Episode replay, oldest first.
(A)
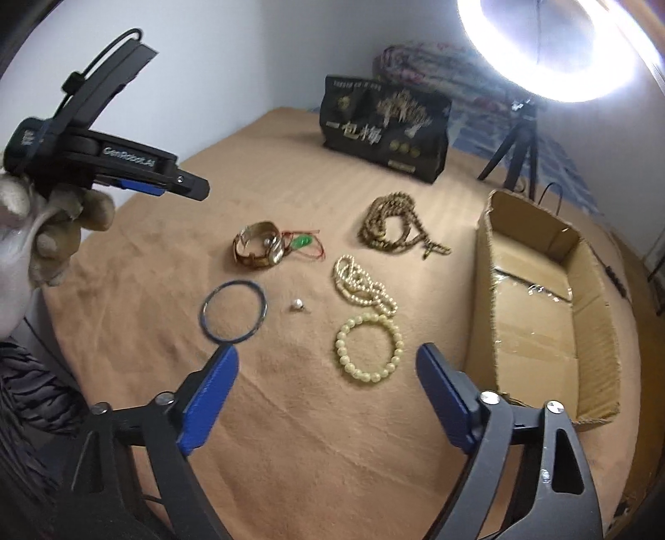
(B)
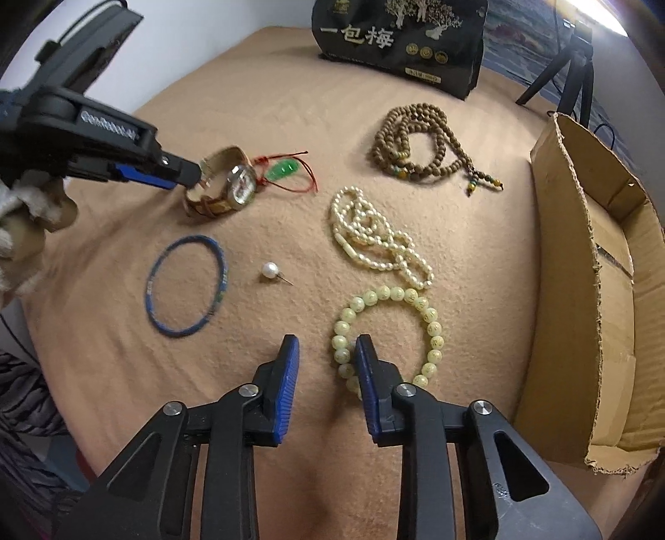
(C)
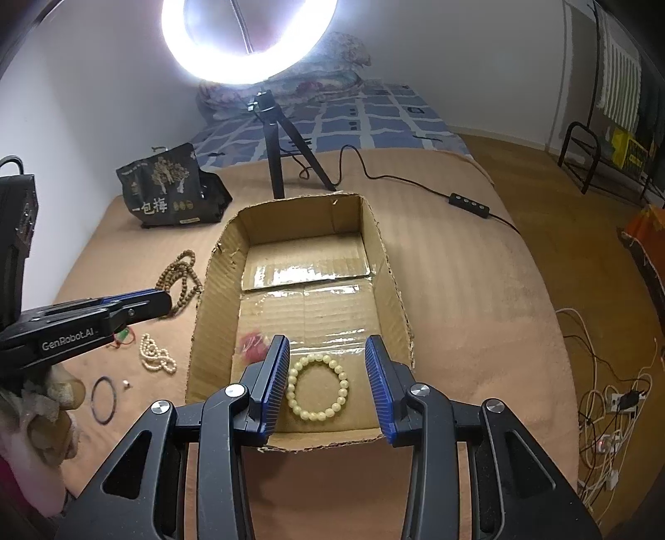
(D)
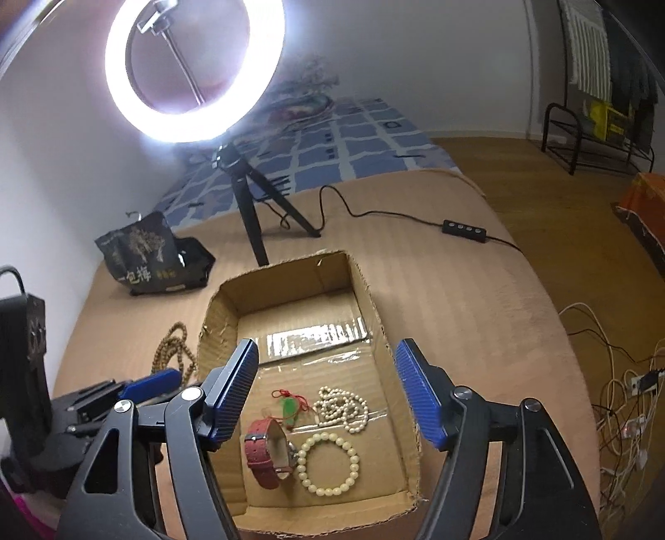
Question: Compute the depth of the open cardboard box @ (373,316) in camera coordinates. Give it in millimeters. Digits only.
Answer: 226

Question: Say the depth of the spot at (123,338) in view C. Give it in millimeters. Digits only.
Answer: 273

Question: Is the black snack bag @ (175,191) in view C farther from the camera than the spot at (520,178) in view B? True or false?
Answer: True.

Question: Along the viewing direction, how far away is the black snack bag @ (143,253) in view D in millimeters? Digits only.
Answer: 350

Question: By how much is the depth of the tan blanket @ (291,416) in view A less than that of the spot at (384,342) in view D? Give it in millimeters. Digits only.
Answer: 26

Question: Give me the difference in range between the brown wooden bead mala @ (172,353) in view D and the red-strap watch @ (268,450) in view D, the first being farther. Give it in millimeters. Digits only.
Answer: 147

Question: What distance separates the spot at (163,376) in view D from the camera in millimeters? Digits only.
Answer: 164

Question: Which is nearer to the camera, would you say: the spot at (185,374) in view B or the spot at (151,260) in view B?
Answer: spot at (185,374) in view B

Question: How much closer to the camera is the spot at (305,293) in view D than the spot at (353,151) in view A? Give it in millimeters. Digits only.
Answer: 109

